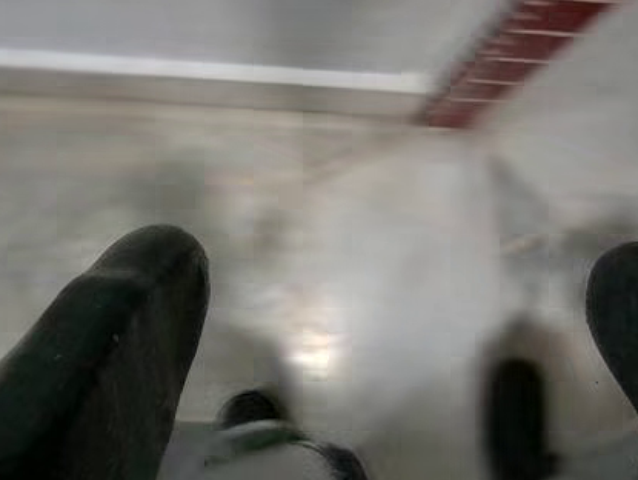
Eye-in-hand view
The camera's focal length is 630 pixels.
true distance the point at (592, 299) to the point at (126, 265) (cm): 7.3
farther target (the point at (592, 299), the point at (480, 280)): point at (480, 280)
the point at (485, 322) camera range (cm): 68.2
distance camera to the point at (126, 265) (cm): 8.3
